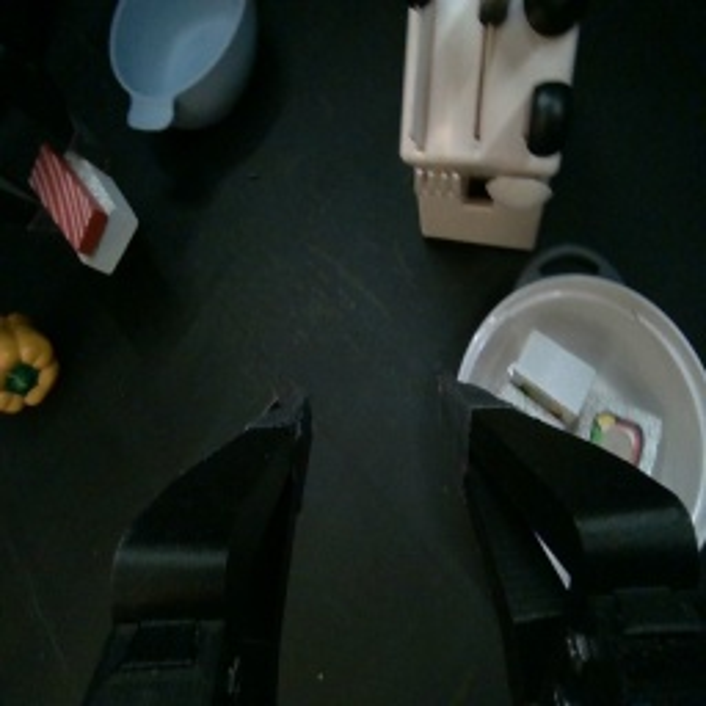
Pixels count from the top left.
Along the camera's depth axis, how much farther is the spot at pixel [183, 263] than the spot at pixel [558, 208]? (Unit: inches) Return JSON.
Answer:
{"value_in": 3}
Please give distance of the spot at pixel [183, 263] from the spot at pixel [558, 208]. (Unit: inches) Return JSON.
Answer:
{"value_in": 11}
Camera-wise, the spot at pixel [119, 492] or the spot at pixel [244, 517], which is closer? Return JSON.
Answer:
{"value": "spot at pixel [244, 517]"}
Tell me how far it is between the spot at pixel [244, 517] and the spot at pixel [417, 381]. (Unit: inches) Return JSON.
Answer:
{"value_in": 8}
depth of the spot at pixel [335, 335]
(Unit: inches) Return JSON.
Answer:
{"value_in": 12}
